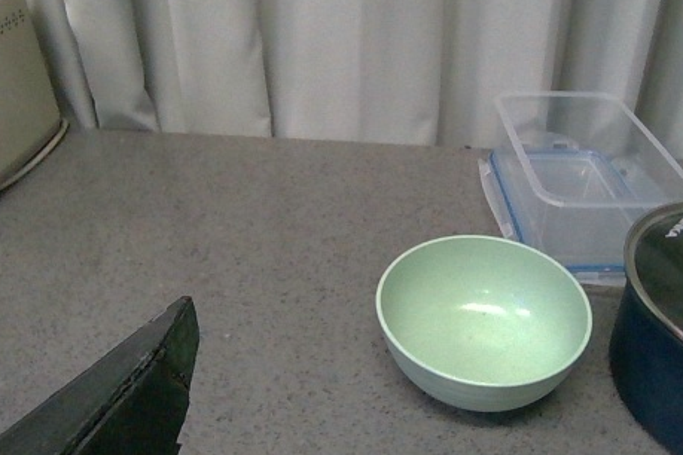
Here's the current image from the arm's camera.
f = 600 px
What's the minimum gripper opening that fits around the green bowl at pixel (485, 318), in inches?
5.3 in
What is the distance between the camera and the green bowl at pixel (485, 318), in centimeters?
42.8 cm
